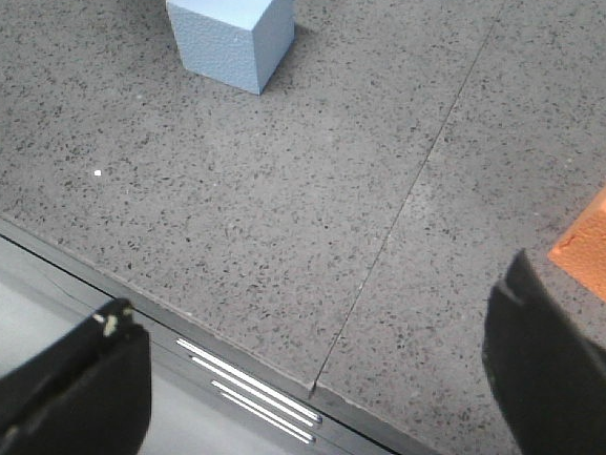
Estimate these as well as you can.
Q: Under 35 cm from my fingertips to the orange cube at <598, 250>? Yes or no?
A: Yes
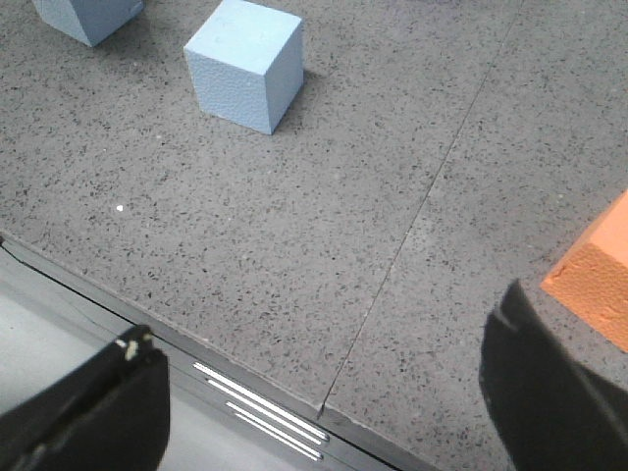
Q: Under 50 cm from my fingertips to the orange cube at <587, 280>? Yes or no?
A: Yes
